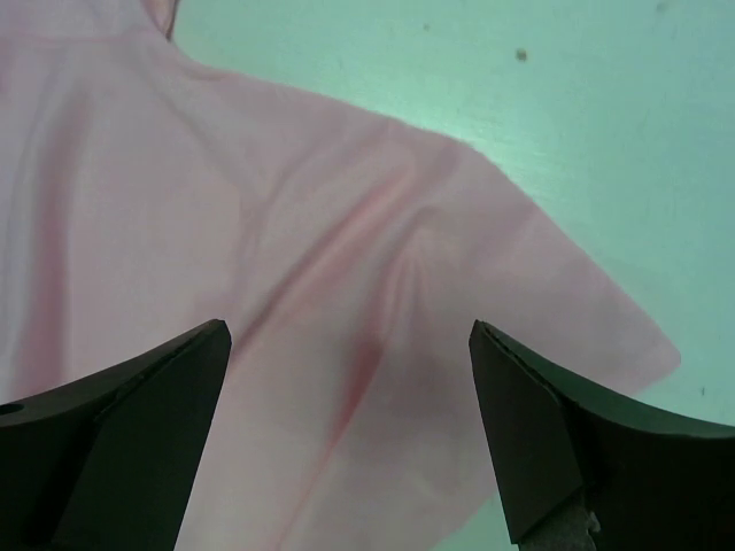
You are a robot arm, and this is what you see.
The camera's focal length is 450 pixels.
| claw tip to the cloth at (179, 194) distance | 190 mm |
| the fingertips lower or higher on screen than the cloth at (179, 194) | lower |
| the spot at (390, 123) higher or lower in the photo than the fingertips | higher |
